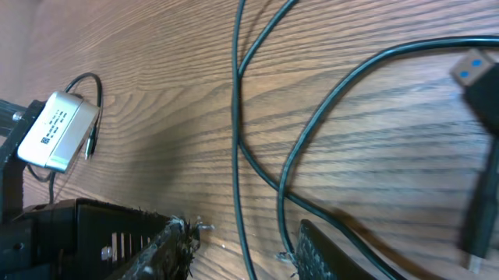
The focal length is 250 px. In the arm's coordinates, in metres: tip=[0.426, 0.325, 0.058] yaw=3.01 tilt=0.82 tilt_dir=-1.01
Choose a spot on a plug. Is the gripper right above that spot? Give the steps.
Plug: pixel (475, 71)
Where the gripper would land: (308, 214)
Offset right in the picture ≈ 0.081 m
Offset up in the picture ≈ 0.067 m
Picture right, in the arm's axes = (cos(yaw), sin(yaw)) = (cos(3.01), sin(3.01)) = (-0.991, 0.131)
Picture up, in the arm's axes = (-sin(yaw), cos(yaw)) = (-0.131, -0.991)
Move = offset right × picture right + offset up × picture up = 0.081 × (-0.991, 0.131) + 0.067 × (-0.131, -0.991) = (-0.089, -0.056) m
Goal = tip + move = (0.426, 0.325) + (-0.089, -0.056) = (0.337, 0.269) m
Length of the move = √((-0.089)² + (-0.056)²) = 0.105 m
Lined up (within 0.02 m)? 0.105 ≥ 0.02, so no
